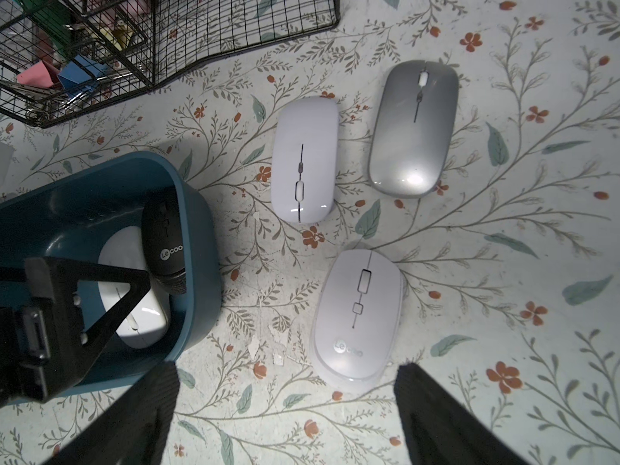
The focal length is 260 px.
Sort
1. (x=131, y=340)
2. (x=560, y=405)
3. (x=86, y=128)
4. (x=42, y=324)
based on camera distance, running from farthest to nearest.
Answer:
1. (x=86, y=128)
2. (x=131, y=340)
3. (x=560, y=405)
4. (x=42, y=324)

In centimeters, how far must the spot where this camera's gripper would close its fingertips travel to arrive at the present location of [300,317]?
13.4

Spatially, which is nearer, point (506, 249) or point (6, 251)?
point (506, 249)

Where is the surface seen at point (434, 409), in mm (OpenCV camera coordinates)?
(34, 46, 77)

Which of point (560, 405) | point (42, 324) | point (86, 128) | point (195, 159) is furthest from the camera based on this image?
point (86, 128)

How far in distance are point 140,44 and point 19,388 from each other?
350 millimetres

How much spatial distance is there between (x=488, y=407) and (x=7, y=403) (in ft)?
0.950

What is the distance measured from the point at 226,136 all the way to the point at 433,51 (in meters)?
0.213

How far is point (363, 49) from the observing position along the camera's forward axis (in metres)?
0.261

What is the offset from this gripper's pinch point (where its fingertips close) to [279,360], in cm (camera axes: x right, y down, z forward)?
(-2.0, 5.4, 13.0)

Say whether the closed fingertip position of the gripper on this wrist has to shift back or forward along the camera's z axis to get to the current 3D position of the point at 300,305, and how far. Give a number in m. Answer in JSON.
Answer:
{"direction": "forward", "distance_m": 0.134}

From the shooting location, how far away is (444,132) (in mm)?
209

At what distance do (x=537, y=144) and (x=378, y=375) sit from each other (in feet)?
0.671

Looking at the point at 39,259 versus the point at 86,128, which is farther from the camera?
the point at 86,128

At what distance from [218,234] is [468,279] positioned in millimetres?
220

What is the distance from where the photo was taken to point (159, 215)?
0.770ft

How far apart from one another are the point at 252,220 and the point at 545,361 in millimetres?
245

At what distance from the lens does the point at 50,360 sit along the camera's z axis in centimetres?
12.6

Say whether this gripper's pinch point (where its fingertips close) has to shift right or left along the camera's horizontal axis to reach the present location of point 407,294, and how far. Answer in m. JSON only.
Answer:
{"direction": "right", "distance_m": 0.084}

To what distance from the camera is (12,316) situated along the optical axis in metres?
0.125

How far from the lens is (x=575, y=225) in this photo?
204mm

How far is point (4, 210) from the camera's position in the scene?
0.220m

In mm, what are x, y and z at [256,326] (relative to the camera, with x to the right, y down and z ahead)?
(-49, 79, 233)

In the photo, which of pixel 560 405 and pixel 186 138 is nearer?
pixel 560 405

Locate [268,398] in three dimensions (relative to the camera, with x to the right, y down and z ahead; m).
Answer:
(-0.037, 0.132, 0.222)

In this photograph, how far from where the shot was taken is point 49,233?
26.7cm

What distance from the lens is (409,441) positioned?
90mm
